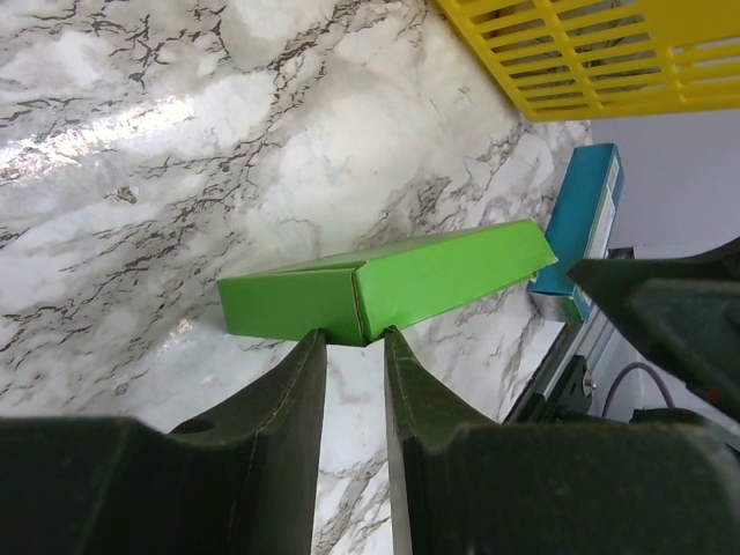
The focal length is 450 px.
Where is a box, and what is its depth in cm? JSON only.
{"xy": [359, 294], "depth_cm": 13.5}
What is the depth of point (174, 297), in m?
0.176
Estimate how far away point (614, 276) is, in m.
0.253
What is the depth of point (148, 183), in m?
0.167
